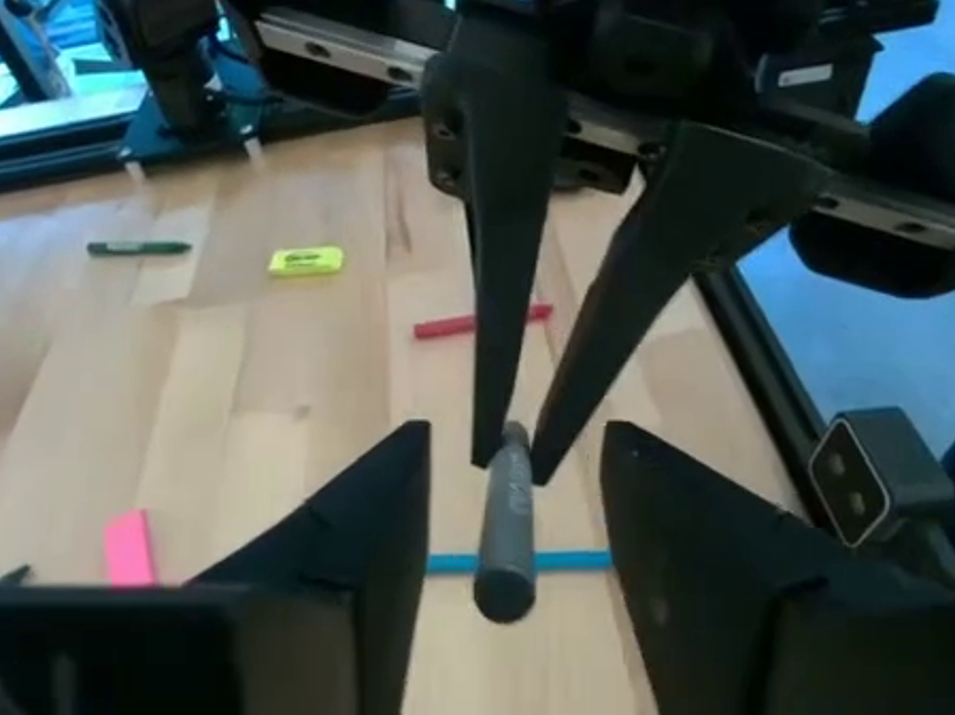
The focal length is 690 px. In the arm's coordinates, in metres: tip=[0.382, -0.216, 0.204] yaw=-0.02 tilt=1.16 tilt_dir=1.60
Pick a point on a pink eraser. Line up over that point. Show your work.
Pink eraser: pixel (128, 530)
Spot straight below the gripper: (525, 484)
Gap right in the image: about -0.205 m
Gap up in the image: about 0.121 m (measured parallel to the ground, though from here the point appears below the landing spot)
Image right, in the arm's axes = (cos(yaw), sin(yaw)) = (cos(-0.02), sin(-0.02)) = (1.000, -0.020)
Image up, in the arm's axes = (-sin(yaw), cos(yaw)) = (0.020, 1.000)
Move = gap right * image right + gap up * image up = -0.205 * (1.000, -0.020) + 0.121 * (0.020, 1.000) = (-0.203, 0.125) m
New position = tip + move = (0.382, -0.216) + (-0.203, 0.125) = (0.179, -0.091) m
Length of the move = sqrt((-0.203)^2 + 0.125^2) = 0.238 m
Lined up already (within 0.02 m)? 0.238 >= 0.02, so no
